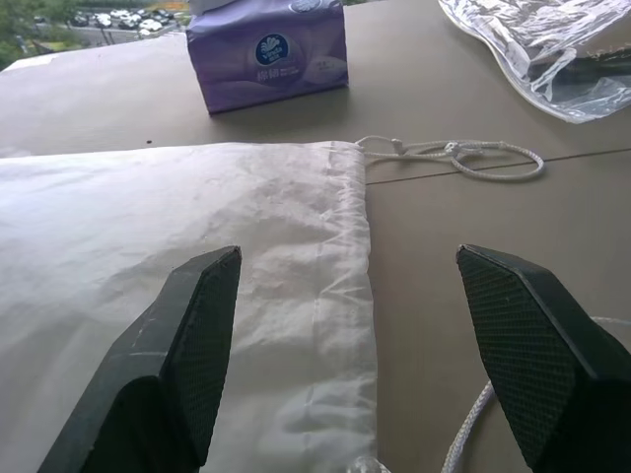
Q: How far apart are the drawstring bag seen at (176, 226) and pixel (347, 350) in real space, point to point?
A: 10.1 centimeters
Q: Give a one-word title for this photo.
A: Tabletop
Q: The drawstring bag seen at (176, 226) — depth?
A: 18.4 centimeters
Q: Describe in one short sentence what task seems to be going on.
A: The open gripper seems to be getting ready to handle the white cloth bag or its cord.
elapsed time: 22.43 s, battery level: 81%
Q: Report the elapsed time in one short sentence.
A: The elapsed time is 22.43 s.
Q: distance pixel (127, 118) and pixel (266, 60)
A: 12.6 centimeters
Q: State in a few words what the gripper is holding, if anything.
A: Nothing, it's open
